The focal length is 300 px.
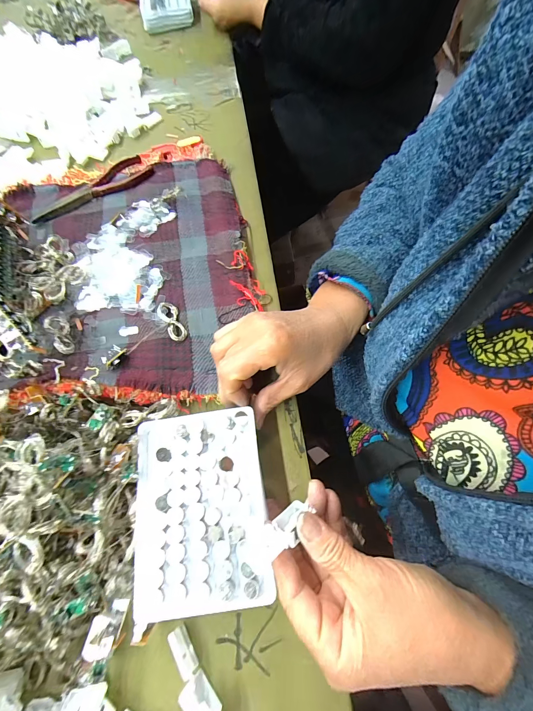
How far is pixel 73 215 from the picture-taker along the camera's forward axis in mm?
362

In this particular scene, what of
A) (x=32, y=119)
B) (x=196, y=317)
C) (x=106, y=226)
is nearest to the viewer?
(x=196, y=317)

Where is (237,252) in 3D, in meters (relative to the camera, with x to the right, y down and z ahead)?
(-0.031, -0.112, 0.324)

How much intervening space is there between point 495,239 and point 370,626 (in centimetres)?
20.5

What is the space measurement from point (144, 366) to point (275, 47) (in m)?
0.661

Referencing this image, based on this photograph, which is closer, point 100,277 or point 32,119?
point 100,277

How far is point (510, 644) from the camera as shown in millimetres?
162

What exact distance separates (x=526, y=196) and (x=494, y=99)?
0.092 metres

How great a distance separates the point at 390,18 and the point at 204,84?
0.315 meters

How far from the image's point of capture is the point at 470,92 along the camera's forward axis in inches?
6.58

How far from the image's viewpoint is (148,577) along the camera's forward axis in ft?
0.663

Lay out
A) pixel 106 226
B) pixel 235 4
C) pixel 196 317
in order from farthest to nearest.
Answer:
pixel 235 4 > pixel 106 226 > pixel 196 317

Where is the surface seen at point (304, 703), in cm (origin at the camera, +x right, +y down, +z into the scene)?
(2.6, 23.2, 19.9)

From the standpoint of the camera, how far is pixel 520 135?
0.142 m

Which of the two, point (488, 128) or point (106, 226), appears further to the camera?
point (106, 226)

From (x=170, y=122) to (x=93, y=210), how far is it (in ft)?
0.700

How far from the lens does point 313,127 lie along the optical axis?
63.3cm

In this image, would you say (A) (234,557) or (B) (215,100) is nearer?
(A) (234,557)

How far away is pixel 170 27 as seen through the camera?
0.583 metres

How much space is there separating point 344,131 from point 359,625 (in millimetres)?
804

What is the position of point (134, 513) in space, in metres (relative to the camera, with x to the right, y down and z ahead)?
(-0.099, 0.119, 0.224)

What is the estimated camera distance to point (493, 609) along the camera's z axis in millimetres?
180

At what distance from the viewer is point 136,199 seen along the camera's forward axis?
1.196 ft
